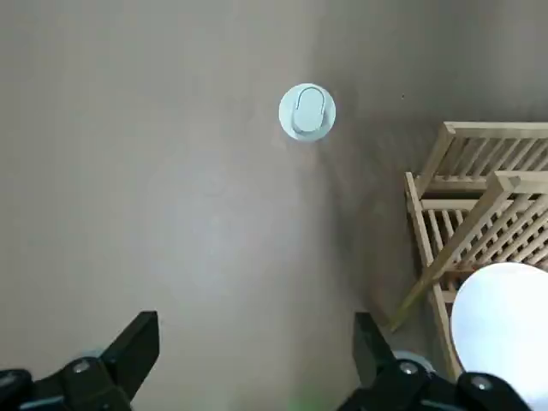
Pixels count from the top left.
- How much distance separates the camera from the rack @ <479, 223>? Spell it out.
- Thirty-five centimetres.
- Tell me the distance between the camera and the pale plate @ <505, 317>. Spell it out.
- Forty-three centimetres.
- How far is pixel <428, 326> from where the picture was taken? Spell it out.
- Sixty-three centimetres.
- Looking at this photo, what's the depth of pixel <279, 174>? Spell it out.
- Fifty-eight centimetres.
